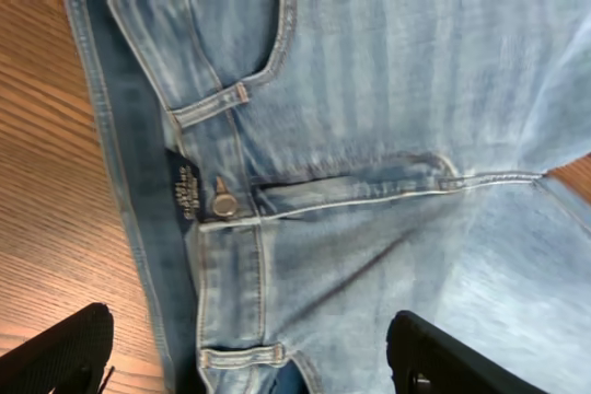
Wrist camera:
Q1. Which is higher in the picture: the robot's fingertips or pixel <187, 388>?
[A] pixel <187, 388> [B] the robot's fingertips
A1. B

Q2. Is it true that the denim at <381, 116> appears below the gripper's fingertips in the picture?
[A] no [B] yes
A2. A

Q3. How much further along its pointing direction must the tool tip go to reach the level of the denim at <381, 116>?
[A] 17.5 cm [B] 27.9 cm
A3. A

